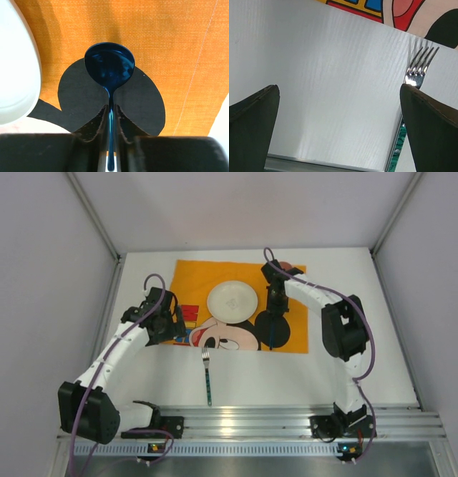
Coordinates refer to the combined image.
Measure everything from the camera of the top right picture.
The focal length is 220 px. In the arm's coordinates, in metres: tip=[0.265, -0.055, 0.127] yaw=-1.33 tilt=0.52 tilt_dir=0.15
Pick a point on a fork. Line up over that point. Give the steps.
Fork: at (420, 69)
Spot straight below the gripper: (334, 43)
Gap right in the picture: about 0.104 m
Gap up in the picture: about -0.034 m
Picture right, in the arm's axes = (cos(yaw), sin(yaw)) = (cos(-1.33), sin(-1.33)) = (0.238, -0.971)
Picture up, in the arm's axes = (-sin(yaw), cos(yaw)) = (0.971, 0.238)
Move = gap right * picture right + gap up * picture up = 0.104 * (0.238, -0.971) + (-0.034) * (0.971, 0.238) = (-0.008, -0.109) m
Goal = tip + move = (0.265, -0.055) + (-0.008, -0.109) = (0.257, -0.164) m
Distance to move = sqrt((-0.008)^2 + (-0.109)^2) = 0.109 m
Lined up before the move (within 0.02 m)? 0.109 >= 0.02, so no
